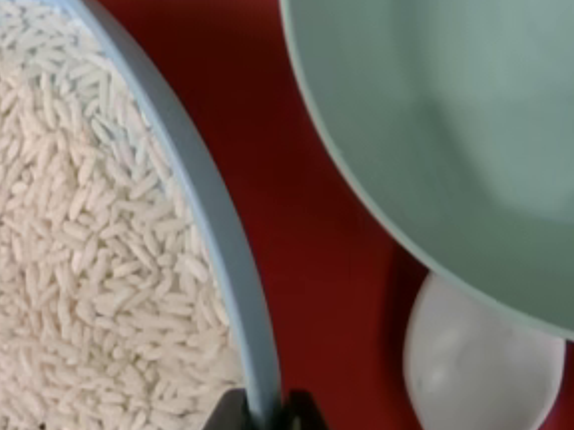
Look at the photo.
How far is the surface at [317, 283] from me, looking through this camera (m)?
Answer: about 0.154 m
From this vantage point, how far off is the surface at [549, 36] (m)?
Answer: about 0.136 m
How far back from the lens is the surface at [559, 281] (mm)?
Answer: about 116 mm
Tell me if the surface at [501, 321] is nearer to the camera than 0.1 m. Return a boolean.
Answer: false
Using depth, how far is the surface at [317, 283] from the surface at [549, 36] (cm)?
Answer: about 7.4 cm
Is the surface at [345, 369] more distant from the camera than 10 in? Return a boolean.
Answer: false
